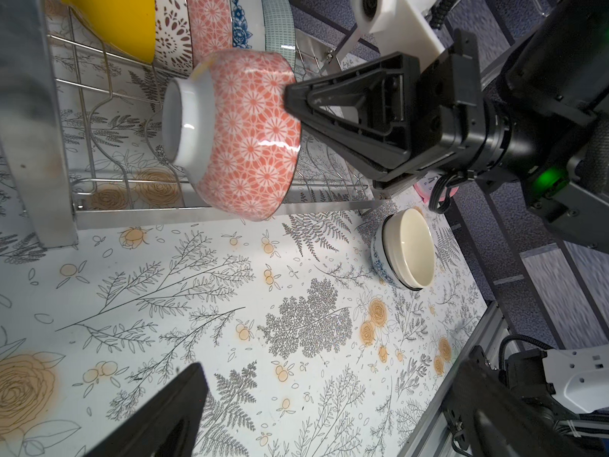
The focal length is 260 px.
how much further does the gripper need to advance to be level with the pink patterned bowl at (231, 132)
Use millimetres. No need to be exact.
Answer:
~88 millimetres.
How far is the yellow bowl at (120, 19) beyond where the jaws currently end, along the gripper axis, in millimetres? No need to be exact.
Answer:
~192 millimetres.
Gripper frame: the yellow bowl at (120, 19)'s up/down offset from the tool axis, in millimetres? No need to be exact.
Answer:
134 millimetres up.
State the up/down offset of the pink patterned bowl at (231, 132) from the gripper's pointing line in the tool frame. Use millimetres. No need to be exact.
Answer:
68 millimetres up.
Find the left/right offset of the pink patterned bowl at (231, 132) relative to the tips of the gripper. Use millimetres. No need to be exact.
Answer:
54 millimetres to the left.
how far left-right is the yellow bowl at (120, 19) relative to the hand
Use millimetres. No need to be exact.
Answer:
167 millimetres to the left.
